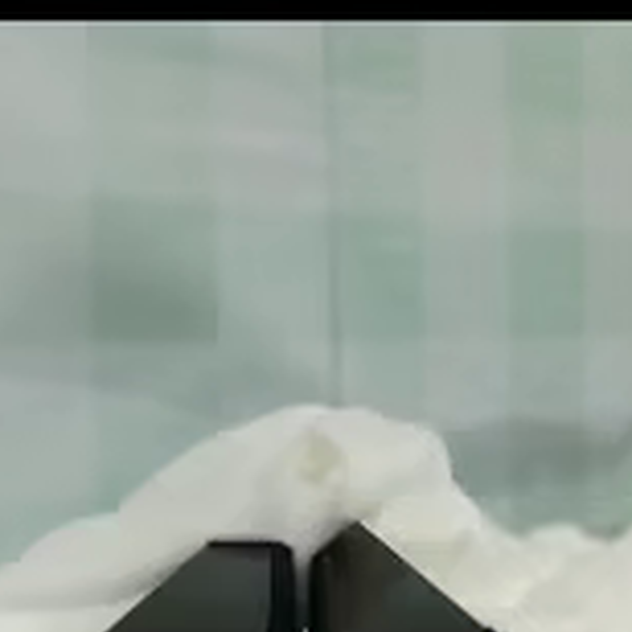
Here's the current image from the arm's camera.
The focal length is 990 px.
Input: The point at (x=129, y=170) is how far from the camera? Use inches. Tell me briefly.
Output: The point at (x=129, y=170) sits 11.0 in from the camera.
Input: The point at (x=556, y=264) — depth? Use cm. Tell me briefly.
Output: The point at (x=556, y=264) lies at roughly 36.3 cm from the camera.
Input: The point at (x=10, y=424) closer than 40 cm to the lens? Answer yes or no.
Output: Yes
